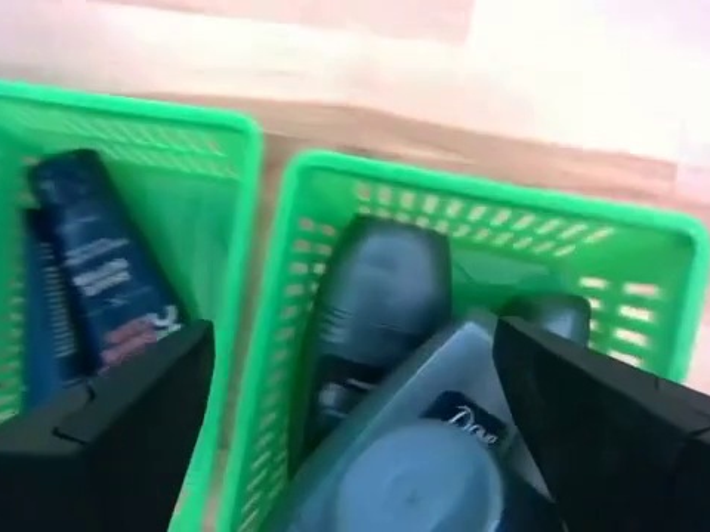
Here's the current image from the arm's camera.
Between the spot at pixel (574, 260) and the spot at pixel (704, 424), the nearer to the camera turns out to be the spot at pixel (704, 424).
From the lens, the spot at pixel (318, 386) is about fifteen centimetres away.
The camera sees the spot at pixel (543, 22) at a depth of eighteen centimetres.
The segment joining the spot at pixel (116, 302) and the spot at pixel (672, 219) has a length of seventeen centimetres.
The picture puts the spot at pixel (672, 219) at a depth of thirteen centimetres.
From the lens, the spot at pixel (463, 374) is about twelve centimetres away.
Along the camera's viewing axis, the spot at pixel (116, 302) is seventeen centimetres out.
